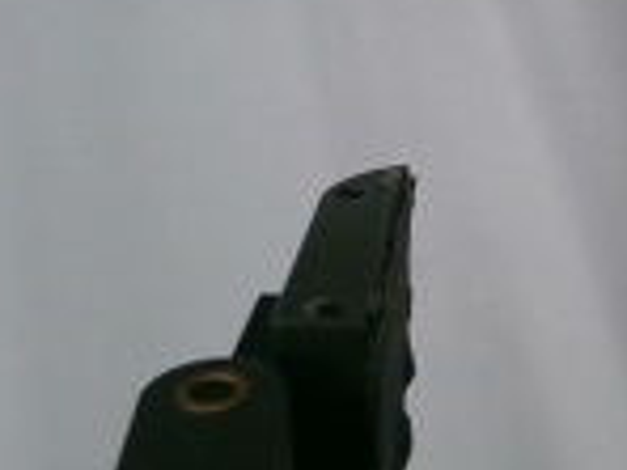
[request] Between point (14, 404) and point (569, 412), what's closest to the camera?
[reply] Point (569, 412) is closer.
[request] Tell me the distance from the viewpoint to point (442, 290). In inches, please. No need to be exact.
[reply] Somewhere near 7 inches.
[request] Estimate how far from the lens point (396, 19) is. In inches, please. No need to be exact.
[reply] Looks like 8 inches.
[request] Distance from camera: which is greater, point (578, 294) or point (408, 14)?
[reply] Point (408, 14) is further.
